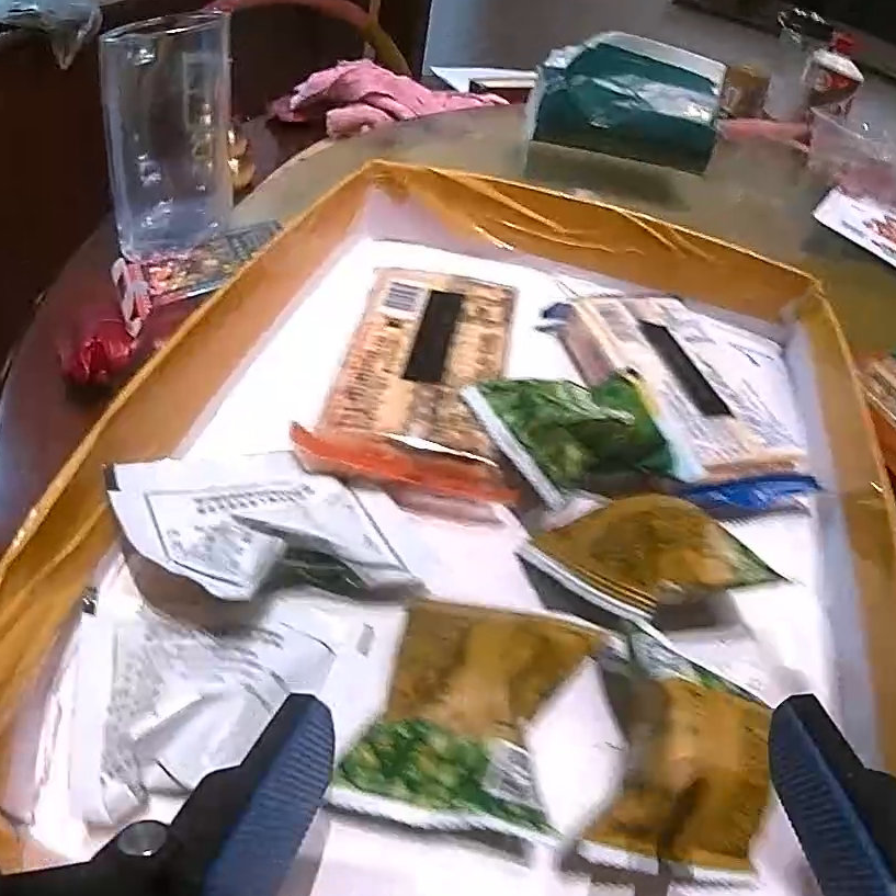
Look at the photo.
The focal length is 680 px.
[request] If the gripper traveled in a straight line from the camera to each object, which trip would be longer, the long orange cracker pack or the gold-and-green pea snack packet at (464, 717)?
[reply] the long orange cracker pack
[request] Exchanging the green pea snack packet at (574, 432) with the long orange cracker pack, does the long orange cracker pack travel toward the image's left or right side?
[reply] right
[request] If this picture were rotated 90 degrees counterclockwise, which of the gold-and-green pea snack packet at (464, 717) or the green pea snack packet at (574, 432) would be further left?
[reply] the green pea snack packet
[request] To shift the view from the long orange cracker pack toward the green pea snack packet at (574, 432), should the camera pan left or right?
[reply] right
